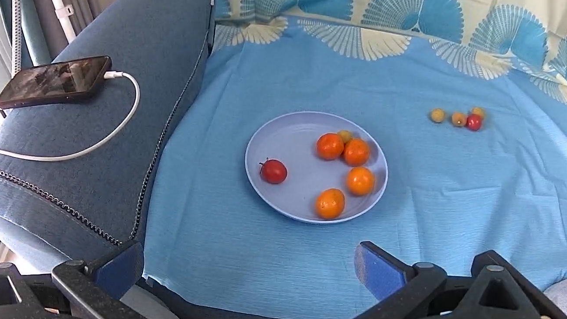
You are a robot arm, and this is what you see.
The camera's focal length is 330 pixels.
[request] Is the horizontal gap from the phone to the left edge bigger than half the image width? Return JSON.
[reply] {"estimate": "no"}
[request] Splitting the image down the middle and listing items per half, on which half's list, right or left, does the phone appear? Return JSON.
[reply] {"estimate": "left"}
